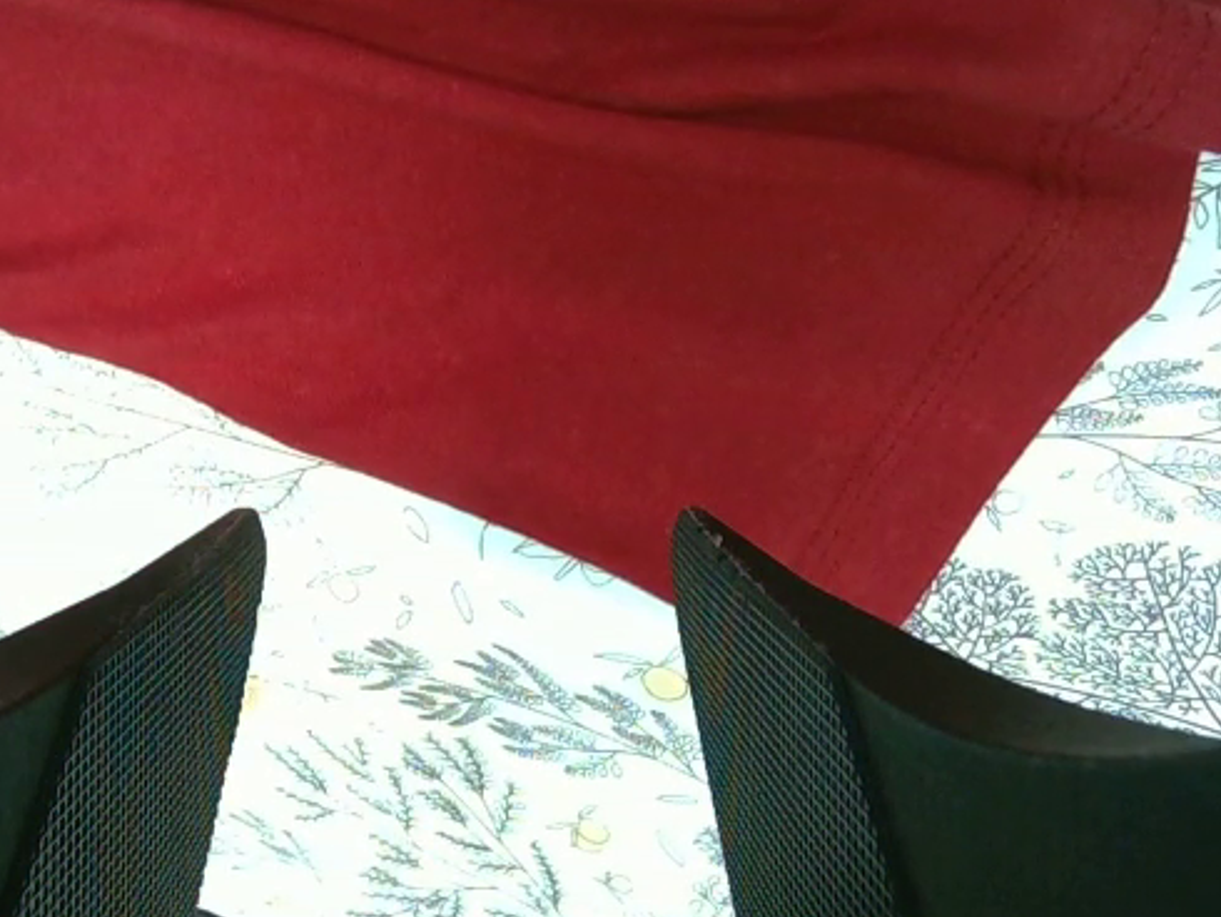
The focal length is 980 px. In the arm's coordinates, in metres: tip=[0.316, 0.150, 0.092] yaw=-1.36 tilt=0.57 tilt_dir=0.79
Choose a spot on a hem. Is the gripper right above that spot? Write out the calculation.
Hem: at (978, 372)
Going straight down, the gripper lands at: (584, 359)
Offset right in the picture ≈ 0.077 m
Offset up in the picture ≈ 0.007 m
Picture right, in the arm's axes = (cos(yaw), sin(yaw)) = (cos(-1.36), sin(-1.36)) = (0.209, -0.978)
Picture up, in the arm's axes = (-sin(yaw), cos(yaw)) = (0.978, 0.209)
Move = offset right × picture right + offset up × picture up = 0.077 × (0.209, -0.978) + 0.007 × (0.978, 0.209) = (0.023, -0.074) m
Target = tip + move = (0.316, 0.150) + (0.023, -0.074) = (0.339, 0.076) m
Length of the move = √(0.023² + (-0.074)²) = 0.077 m
Lined up (within 0.02 m)? 0.077 ≥ 0.02, so no
